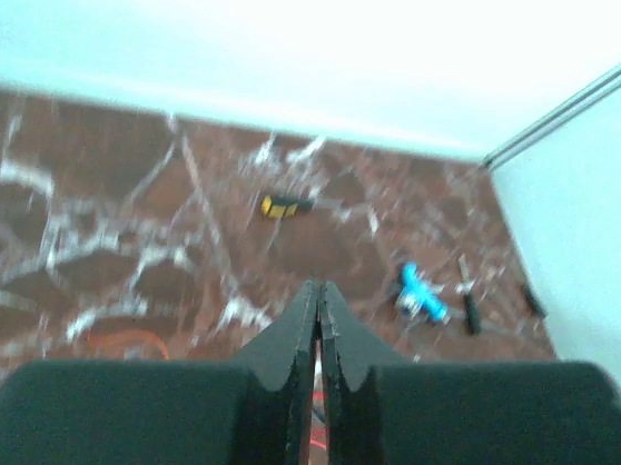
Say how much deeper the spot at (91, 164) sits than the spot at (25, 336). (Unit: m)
0.103 meters
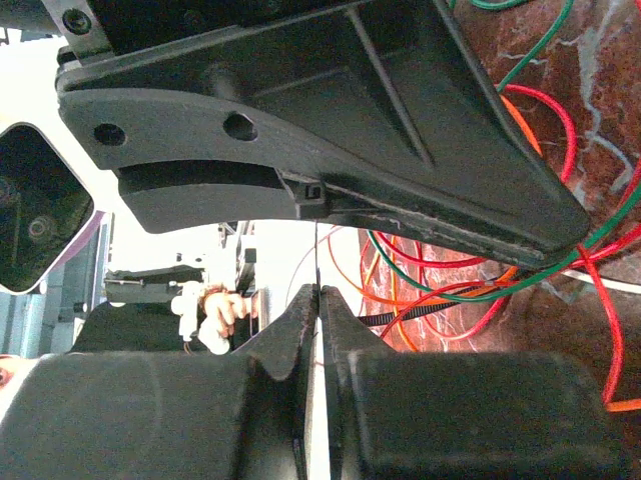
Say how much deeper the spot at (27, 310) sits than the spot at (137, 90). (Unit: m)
3.274 meters
